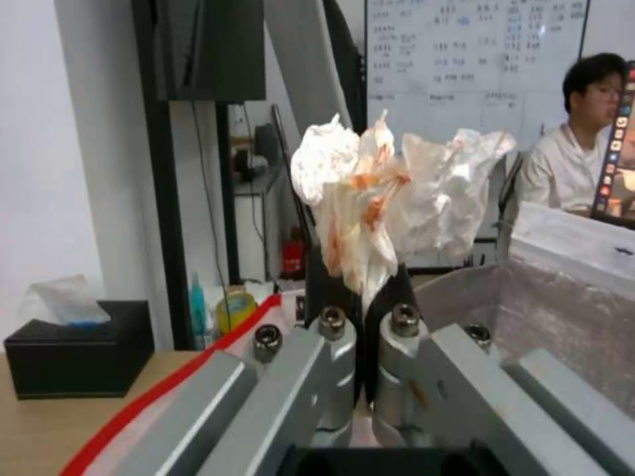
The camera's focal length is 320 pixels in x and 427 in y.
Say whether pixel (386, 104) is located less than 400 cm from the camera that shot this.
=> Yes.
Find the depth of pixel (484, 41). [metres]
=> 2.402 m.
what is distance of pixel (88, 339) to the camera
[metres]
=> 0.579 m.
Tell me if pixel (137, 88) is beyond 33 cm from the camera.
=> Yes.
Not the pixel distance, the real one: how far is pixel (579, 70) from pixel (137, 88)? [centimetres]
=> 196.8 cm.
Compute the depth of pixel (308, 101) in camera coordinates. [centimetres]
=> 168.2 cm.
